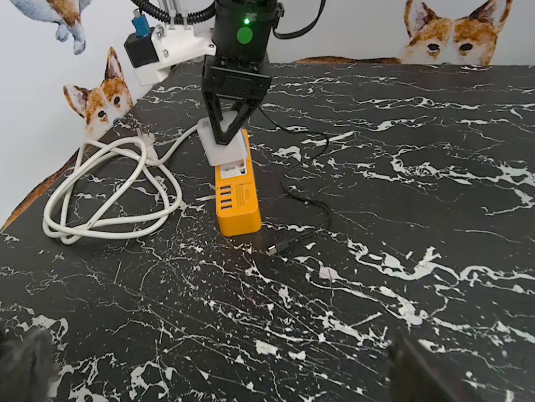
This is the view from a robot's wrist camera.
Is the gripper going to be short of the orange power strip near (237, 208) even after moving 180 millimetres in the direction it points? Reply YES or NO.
YES
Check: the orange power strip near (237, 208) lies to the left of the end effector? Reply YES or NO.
NO
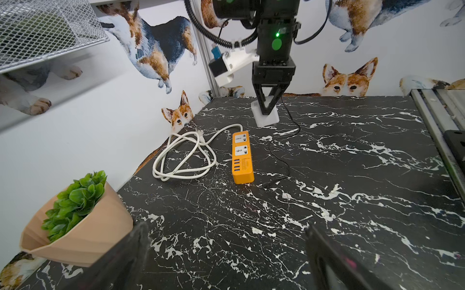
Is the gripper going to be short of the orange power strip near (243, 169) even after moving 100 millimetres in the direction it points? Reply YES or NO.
YES
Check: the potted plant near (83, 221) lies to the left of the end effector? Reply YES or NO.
YES
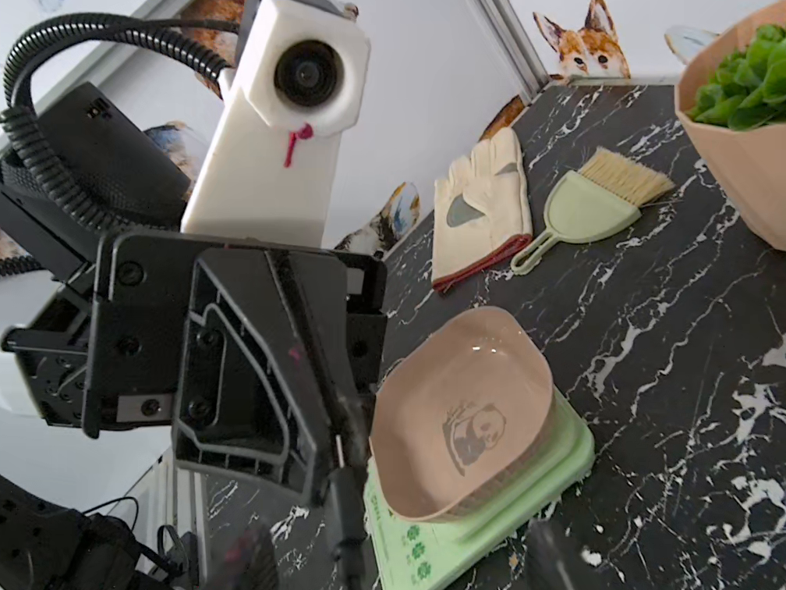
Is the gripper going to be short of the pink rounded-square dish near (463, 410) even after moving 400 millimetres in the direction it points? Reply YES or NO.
NO
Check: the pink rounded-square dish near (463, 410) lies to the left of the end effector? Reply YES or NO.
NO
